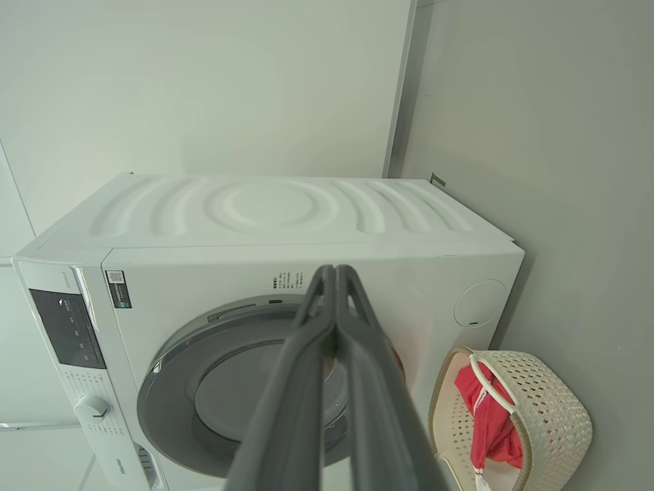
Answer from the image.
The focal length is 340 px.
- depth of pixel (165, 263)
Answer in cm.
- 47.8 cm.
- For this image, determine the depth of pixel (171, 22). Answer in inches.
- 33.0 in.
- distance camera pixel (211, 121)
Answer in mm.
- 947 mm.
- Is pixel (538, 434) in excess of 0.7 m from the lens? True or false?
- False.
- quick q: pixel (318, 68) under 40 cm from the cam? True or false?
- False.
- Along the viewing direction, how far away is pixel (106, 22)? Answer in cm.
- 82.3 cm.
